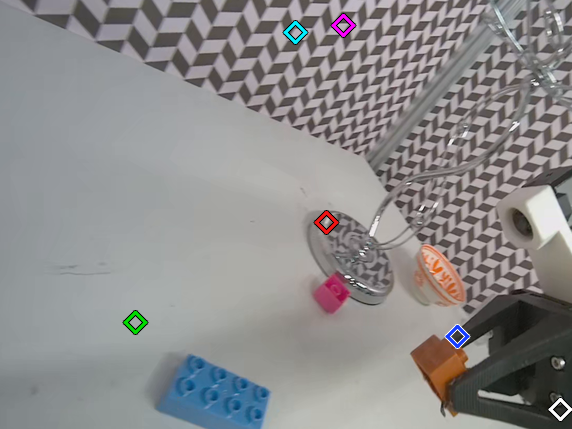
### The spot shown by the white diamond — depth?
6.0 inches.

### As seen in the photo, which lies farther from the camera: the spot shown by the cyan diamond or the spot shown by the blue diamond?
The spot shown by the cyan diamond.

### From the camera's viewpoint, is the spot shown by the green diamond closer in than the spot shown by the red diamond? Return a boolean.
True

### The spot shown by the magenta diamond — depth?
24.0 inches.

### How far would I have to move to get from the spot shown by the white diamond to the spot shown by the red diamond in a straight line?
14.3 inches.

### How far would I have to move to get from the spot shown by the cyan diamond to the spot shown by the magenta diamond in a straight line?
3.4 inches.

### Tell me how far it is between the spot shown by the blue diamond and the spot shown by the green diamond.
9.0 inches.

